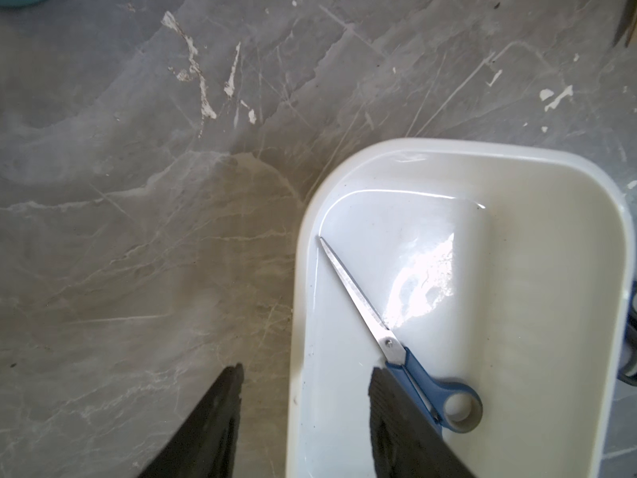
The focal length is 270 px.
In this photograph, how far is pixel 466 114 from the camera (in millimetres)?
183

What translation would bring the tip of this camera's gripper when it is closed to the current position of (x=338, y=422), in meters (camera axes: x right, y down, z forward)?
(0.020, 0.077, 0.104)

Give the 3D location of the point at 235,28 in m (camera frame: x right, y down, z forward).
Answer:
(-0.051, -0.119, 0.155)

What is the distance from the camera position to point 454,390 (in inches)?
7.88

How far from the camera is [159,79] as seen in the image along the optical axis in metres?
0.15

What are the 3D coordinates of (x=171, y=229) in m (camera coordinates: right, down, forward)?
(-0.094, -0.006, 0.164)

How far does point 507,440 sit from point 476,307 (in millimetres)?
87

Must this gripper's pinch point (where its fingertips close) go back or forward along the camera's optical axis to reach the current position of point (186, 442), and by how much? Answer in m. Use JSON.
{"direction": "back", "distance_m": 0.035}

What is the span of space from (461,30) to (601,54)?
104 millimetres

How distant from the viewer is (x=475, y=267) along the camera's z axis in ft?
0.65

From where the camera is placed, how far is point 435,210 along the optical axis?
0.19 meters

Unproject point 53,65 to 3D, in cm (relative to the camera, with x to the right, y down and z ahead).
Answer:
(-15.4, -9.4, 14.2)

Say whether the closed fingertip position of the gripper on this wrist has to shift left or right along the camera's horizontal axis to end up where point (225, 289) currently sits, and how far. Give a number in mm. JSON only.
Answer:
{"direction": "left", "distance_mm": 56}

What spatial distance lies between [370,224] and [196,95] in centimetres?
13.3

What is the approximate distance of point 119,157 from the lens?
0.504 ft

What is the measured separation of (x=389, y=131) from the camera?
17.7 centimetres

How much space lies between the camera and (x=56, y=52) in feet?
0.46

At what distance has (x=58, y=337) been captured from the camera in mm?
162

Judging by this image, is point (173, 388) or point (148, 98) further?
point (173, 388)

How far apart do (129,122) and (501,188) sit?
0.23 meters

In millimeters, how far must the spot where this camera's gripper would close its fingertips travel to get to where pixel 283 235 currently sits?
95

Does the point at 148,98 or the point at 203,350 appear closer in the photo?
the point at 148,98

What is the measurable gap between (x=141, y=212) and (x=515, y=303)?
0.831 ft

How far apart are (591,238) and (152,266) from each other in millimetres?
256
